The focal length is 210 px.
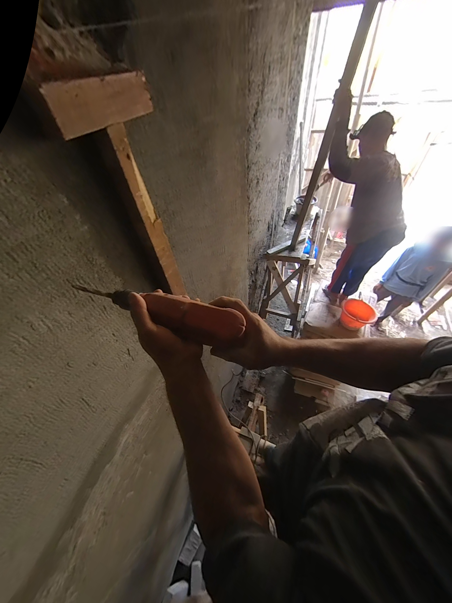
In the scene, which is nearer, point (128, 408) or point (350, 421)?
point (350, 421)

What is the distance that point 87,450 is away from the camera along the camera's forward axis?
53.0 centimetres

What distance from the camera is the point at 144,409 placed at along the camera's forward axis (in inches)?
29.21

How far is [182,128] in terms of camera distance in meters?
0.584

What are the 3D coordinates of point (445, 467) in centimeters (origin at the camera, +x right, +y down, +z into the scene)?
(14.8, 11.2, 14.1)

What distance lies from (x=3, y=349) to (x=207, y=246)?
715mm

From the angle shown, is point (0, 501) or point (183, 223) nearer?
point (0, 501)

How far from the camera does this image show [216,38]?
0.619m

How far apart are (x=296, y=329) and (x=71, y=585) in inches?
102.87

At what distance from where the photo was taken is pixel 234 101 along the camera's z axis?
0.839 meters

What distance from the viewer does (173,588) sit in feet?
5.145

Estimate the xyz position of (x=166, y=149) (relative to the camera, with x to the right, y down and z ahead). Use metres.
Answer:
(-0.154, -0.391, 0.541)

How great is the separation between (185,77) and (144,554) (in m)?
1.918

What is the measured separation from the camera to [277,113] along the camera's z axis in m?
1.436

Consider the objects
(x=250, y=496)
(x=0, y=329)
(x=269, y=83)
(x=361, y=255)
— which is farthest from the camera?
(x=361, y=255)

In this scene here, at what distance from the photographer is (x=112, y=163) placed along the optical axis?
0.391 metres

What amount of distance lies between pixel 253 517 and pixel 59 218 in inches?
20.48

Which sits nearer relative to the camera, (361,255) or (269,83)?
(269,83)

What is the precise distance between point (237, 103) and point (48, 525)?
1.436 metres

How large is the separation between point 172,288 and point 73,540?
28.37 inches

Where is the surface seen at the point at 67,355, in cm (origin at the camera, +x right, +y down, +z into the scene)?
(-31.5, 10.6, 41.6)

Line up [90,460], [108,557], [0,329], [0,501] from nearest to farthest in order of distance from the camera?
[0,329], [0,501], [90,460], [108,557]

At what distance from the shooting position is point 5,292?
30.5 cm
